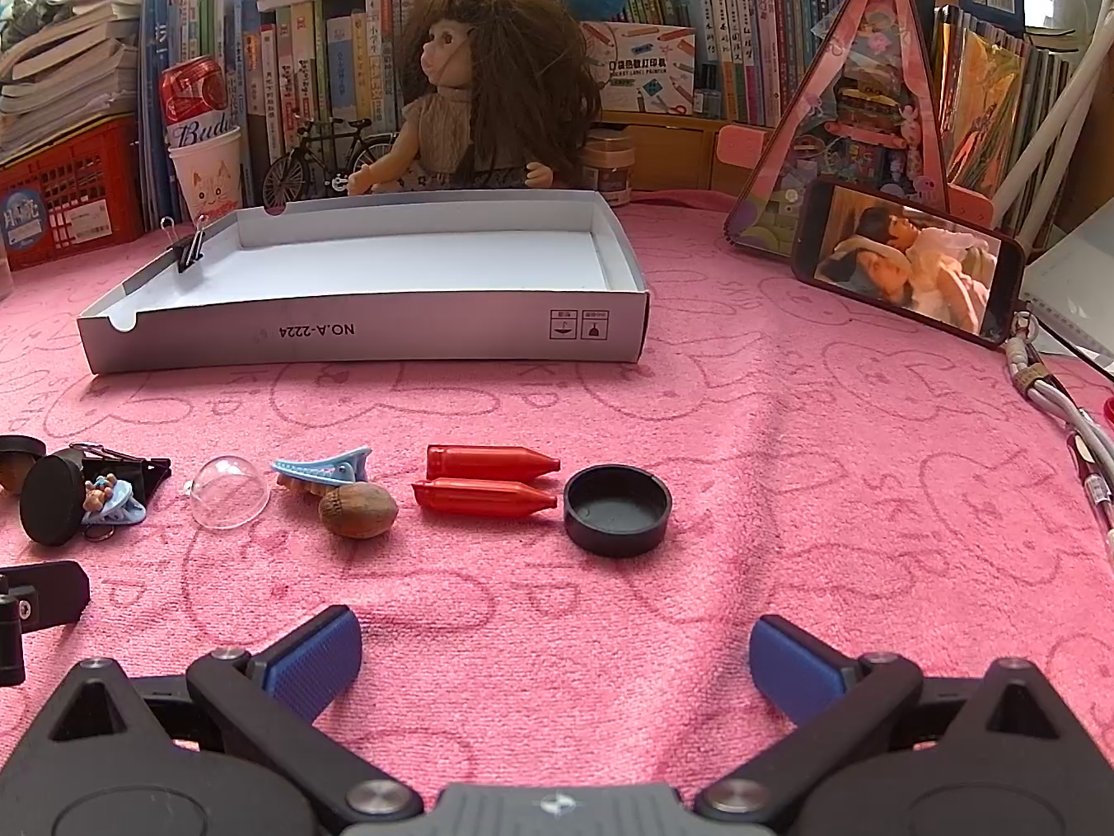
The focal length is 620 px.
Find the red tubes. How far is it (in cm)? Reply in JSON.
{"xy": [486, 484], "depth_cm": 19.6}
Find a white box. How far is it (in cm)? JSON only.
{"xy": [371, 331], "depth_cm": 26.7}
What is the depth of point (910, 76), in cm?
31.2
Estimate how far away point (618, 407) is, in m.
0.254
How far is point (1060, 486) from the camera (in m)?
0.217
